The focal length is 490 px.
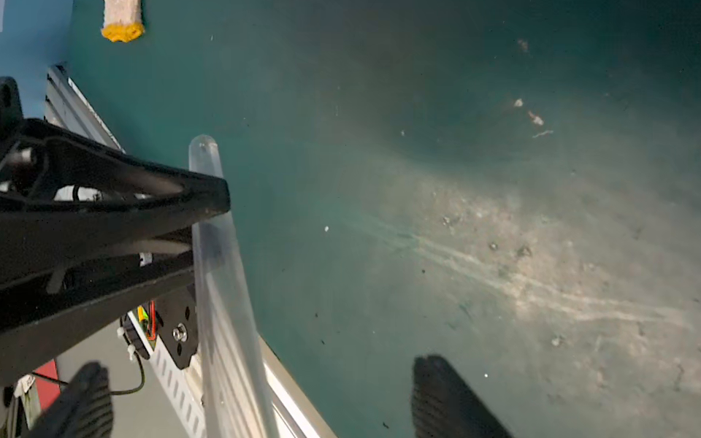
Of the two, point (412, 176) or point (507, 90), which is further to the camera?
point (412, 176)

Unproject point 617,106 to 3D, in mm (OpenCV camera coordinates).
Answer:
(87, -37, 184)

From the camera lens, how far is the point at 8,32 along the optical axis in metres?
0.469

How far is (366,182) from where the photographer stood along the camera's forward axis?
256 millimetres

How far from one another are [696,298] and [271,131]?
200 millimetres

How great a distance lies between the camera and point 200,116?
34.0 cm

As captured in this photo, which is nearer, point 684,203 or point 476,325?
point 684,203

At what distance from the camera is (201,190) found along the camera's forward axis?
15.3cm

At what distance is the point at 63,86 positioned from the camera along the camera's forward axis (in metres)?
0.512

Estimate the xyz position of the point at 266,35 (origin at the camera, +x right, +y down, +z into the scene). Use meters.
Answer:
(-0.051, -0.104, 0.283)

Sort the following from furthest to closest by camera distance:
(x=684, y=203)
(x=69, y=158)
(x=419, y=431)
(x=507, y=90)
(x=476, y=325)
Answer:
(x=476, y=325) → (x=507, y=90) → (x=684, y=203) → (x=69, y=158) → (x=419, y=431)

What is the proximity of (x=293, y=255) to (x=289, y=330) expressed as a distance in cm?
4.4

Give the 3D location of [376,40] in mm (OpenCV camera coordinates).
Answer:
(12, -81, 236)

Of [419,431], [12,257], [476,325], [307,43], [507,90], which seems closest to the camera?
[419,431]

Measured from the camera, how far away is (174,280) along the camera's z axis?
15.7 centimetres

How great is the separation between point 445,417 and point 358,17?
0.197 m

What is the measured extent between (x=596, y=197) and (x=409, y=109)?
0.259ft

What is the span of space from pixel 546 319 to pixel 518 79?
0.085 metres

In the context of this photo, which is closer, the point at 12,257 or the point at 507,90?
the point at 12,257

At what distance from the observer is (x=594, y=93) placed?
0.612ft

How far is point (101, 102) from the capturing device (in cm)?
45.0

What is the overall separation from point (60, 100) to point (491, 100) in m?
0.513

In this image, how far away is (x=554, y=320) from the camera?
213 millimetres
